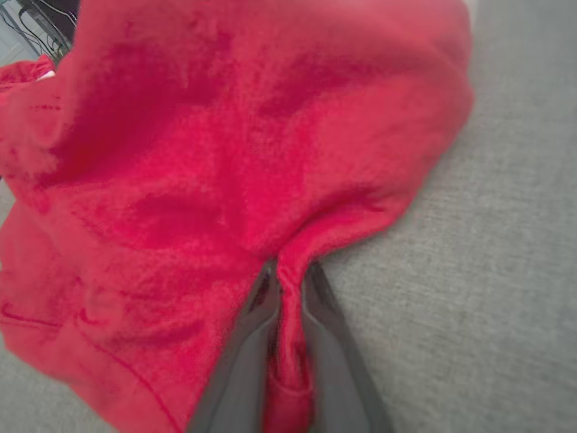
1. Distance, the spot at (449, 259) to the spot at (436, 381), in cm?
3 centimeters.
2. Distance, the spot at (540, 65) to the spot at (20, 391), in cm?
22 centimeters.
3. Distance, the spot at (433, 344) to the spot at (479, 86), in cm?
8 centimeters.
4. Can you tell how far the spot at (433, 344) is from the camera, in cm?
6 centimeters.
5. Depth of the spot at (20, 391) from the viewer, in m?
0.12 meters.
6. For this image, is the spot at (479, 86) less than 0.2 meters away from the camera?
Yep.
